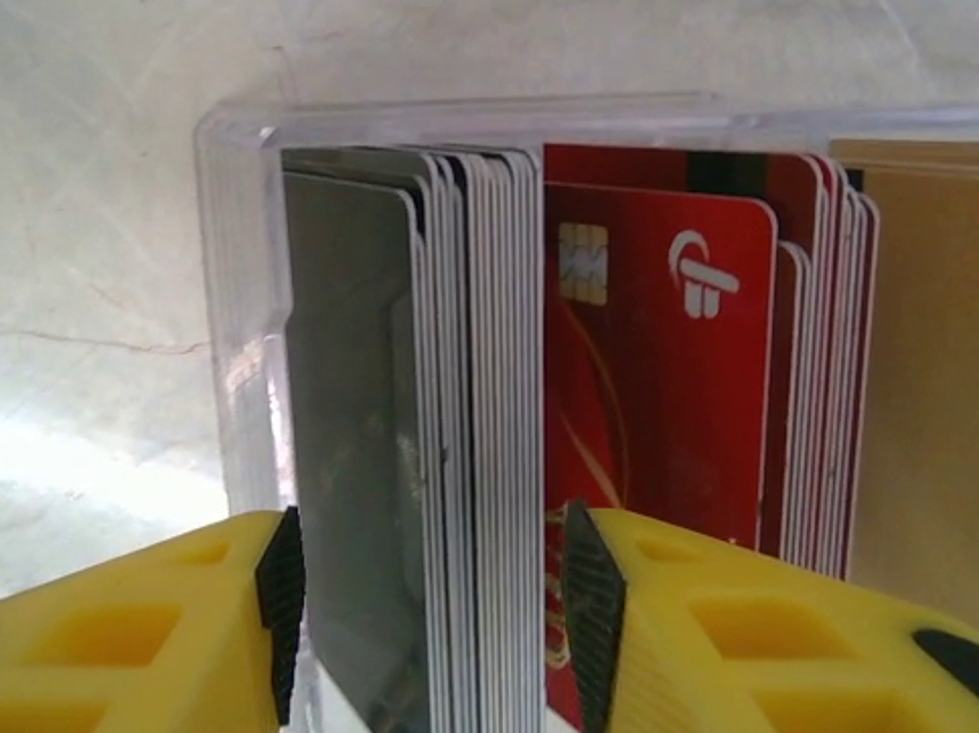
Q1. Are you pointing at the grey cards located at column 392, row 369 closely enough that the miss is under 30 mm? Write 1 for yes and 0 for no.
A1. 1

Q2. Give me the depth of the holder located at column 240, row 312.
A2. Its depth is about 151 mm.

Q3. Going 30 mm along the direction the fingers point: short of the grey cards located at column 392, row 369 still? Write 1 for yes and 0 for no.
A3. 0

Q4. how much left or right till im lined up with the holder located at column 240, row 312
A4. 36 mm left, more or less.

